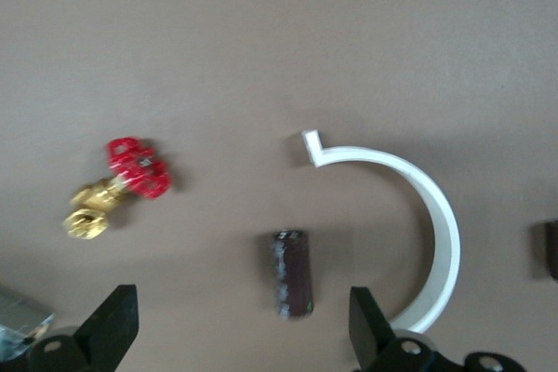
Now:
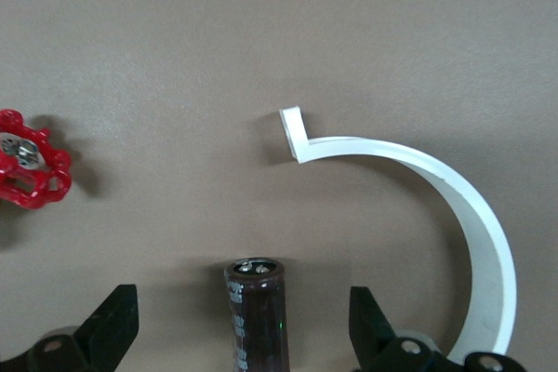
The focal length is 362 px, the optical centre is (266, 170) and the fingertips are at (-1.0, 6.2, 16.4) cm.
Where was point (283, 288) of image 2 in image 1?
[307, 248]
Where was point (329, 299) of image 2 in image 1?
[337, 255]
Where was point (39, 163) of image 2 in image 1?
[151, 171]
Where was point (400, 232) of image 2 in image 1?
[385, 212]
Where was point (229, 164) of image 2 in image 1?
[268, 167]
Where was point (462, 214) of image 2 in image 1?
[427, 200]
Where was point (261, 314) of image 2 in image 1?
[294, 266]
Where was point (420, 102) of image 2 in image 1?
[397, 122]
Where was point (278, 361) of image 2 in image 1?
[305, 296]
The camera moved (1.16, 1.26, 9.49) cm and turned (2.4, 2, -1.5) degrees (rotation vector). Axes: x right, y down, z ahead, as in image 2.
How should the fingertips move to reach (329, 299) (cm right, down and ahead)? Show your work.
Same point in image 1: (337, 255)
Lens distortion: small
Without the rotation = (337, 255) rotated by (-2.4, -2, 1.5) degrees = (322, 272)
Shift in y = 272 - 299 = -27 px
Pixels from centre = 272 - 170 = 102 px
Depth = (focal length * move down - pixels from centre * move ahead) / shift = (362 * 1.26 - 102 * 9.49) / (-27) = (456.12 - 967.98) / (-27) = -511.86 / (-27) = 19.0 cm
Right of the camera = (x - centre x) * depth / focal length = (329 - 266) * 19.0 / 362 = 3.3 cm
Down from the camera = (y - centre y) * depth / focal length = (299 - 170) * 19.0 / 362 = 6.8 cm
Offset = (right, down, depth) - fingertips = (3.3, 6.8, 19.0) - (-1.0, 6.2, 16.4) = (4.3, 0.6, 2.6) cm
Would the fingertips close on that exact spot? no
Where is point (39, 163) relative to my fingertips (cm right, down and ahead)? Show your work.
Same point in image 1: (151, 171)
Lens distortion: small
Without the rotation = (151, 171) rotated by (-2.4, -2, 1.5) degrees = (137, 183)
Shift in x = 137 - 39 = 98 px
Pixels from centre = 137 - 266 = -129 px
Depth = (focal length * move right - pixels from centre * move ahead) / shift = (362 * 1.16 - (-129) * 9.49) / 98 = (419.92 - (-1224.21)) / 98 = 1644.13 / 98 = 16.8 cm
Right of the camera = (x - centre x) * depth / focal length = (39 - 266) * 16.8 / 362 = -10.5 cm
Down from the camera = (y - centre y) * depth / focal length = (163 - 170) * 16.8 / 362 = -0.3 cm
Offset = (right, down, depth) - fingertips = (-10.5, -0.3, 16.8) - (-1.0, 6.2, 16.4) = (-9.5, -6.5, 0.4) cm
Would the fingertips close on that exact spot? no
